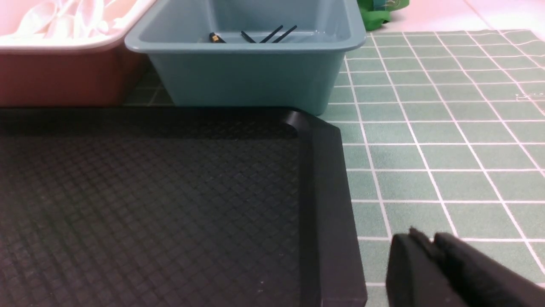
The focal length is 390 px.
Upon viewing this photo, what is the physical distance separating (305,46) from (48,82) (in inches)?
10.59

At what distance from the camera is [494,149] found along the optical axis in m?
0.373

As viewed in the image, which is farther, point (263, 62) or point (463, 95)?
point (463, 95)

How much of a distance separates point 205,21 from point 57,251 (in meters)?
0.415

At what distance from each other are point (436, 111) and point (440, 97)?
0.110 ft

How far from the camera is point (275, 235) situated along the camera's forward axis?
0.957ft

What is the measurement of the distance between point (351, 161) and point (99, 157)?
23.9 cm

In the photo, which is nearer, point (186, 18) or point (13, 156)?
point (13, 156)

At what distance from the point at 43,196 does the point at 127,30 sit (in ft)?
0.595

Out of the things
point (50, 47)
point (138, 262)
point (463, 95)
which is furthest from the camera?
point (463, 95)

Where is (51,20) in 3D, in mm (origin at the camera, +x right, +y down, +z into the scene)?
(-314, -191, 530)

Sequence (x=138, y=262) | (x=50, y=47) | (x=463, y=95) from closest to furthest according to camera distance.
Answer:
(x=138, y=262)
(x=50, y=47)
(x=463, y=95)

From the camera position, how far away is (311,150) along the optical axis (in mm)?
335

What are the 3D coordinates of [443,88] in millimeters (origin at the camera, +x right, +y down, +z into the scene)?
(196, -86, 468)

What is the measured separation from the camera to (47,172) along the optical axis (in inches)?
13.94

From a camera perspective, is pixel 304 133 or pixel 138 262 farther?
pixel 304 133

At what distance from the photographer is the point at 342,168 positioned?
31.0 centimetres

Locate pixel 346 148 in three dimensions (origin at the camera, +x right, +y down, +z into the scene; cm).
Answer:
(6.5, -1.2, 38.1)

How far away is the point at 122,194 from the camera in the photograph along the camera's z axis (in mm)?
330

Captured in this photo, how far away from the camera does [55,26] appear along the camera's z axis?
51.4 centimetres

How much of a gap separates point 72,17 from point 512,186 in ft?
1.864

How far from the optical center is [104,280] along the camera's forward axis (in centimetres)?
26.4

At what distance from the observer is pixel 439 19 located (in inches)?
25.57
